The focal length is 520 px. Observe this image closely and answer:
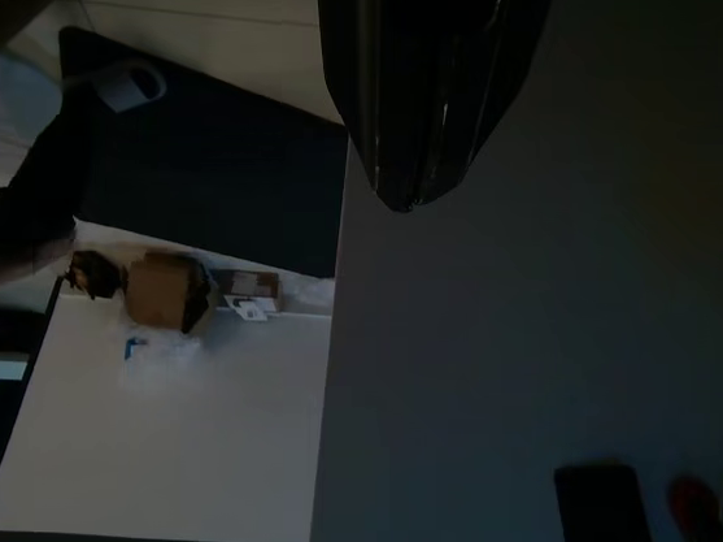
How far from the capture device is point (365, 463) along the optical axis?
0.440m

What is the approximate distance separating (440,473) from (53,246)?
31.70 inches

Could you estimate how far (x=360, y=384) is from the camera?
1.522 feet

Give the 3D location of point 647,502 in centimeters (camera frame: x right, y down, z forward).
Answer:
(24.4, 19.7, 43.9)

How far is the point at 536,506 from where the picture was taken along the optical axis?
435 millimetres

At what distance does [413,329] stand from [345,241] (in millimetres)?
111

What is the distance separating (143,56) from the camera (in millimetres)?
1101

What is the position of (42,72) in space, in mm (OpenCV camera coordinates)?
(-711, -443, 1153)

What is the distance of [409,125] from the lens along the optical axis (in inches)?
3.04

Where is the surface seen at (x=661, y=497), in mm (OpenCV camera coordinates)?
(257, 194, 442)

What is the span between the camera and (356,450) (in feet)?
1.452

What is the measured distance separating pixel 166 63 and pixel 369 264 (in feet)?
2.800

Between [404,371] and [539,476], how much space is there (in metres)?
0.145

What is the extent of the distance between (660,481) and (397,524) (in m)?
0.232

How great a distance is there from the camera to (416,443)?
0.448m

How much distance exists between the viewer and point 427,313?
1.608 ft

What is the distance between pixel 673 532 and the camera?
431mm
